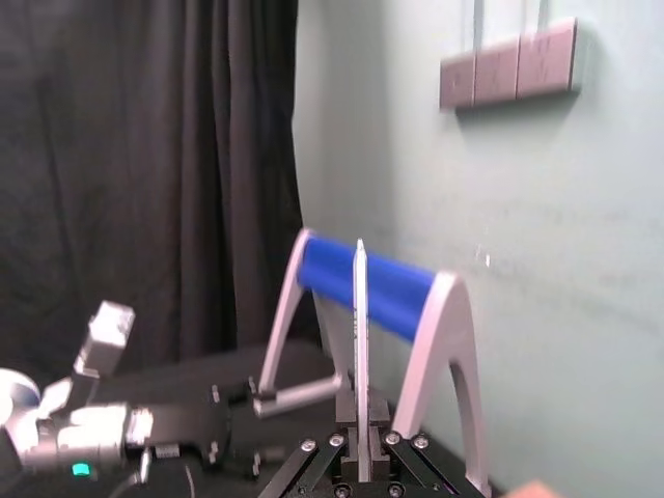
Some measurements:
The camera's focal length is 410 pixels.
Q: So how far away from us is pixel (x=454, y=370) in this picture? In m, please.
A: roughly 0.402 meters
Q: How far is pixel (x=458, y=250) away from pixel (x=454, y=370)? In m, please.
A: roughly 0.481 meters
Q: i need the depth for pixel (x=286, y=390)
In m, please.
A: roughly 0.689 meters
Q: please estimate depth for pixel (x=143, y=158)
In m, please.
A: roughly 1.117 meters
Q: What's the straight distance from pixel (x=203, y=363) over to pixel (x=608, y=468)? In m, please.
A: roughly 0.697 meters
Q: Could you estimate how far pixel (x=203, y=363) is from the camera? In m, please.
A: roughly 0.773 meters
